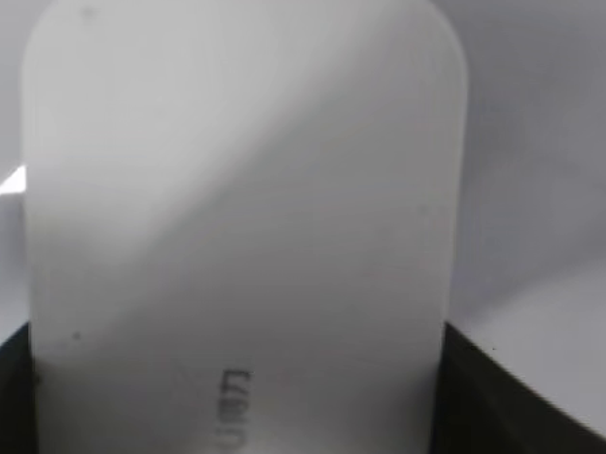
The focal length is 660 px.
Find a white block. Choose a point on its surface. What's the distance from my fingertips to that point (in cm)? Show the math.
Where the fingertips would meet: at (230, 356), depth ≈ 12.1 cm
White block: at (240, 257), depth ≈ 9.5 cm
Forward = object depth - fingertip depth = 9.5 - 12.1 = -2.6 cm
Right of the fingertips ≈ 0.2 cm
Down from the fingertips ≈ -2.0 cm
Total distance = sqrt(forward^2 + right^2 + down^2) = sqrt((-2.6)^2 + 0.2^2 + (-2.0)^2) = 3.3 cm
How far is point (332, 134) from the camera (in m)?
0.092
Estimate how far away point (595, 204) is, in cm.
15.8
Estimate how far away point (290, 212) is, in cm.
9.4
